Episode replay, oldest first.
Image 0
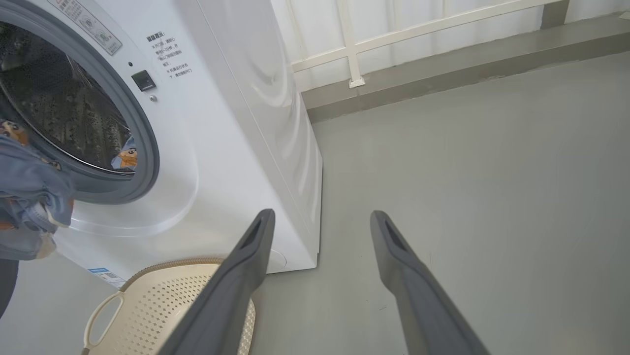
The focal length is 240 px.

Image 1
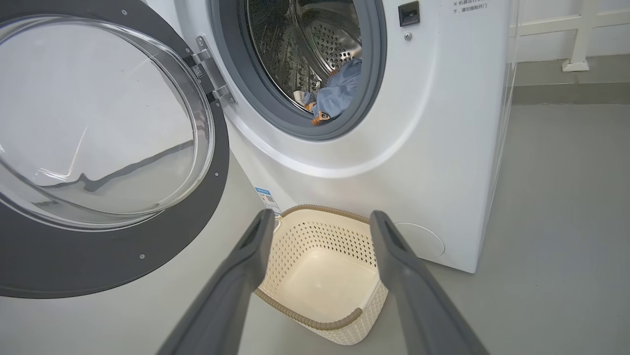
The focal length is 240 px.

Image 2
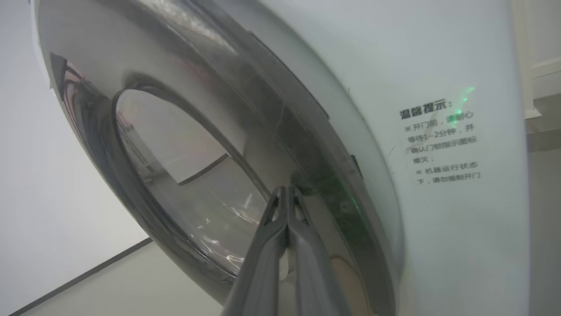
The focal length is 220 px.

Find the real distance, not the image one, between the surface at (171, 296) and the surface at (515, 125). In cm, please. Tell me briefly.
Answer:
Looks like 104.9 cm.
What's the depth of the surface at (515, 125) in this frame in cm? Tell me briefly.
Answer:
7.6 cm.
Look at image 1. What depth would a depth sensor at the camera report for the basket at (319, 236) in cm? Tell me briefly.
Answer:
Somewhere near 59.9 cm.
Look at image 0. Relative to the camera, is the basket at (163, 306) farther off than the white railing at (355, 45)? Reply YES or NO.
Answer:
NO
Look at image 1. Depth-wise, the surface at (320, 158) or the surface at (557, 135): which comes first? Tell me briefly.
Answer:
That would be the surface at (320, 158).
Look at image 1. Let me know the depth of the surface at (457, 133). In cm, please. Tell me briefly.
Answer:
I'd estimate 28.9 cm.
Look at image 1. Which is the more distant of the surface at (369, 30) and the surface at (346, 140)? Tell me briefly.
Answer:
The surface at (346, 140) is more distant.
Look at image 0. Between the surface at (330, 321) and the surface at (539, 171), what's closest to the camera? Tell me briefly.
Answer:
The surface at (330, 321) is closer.
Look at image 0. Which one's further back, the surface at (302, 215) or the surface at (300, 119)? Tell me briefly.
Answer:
My answer is the surface at (300, 119).
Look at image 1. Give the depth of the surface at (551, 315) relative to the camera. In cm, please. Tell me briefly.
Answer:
About 35.7 cm from the camera.
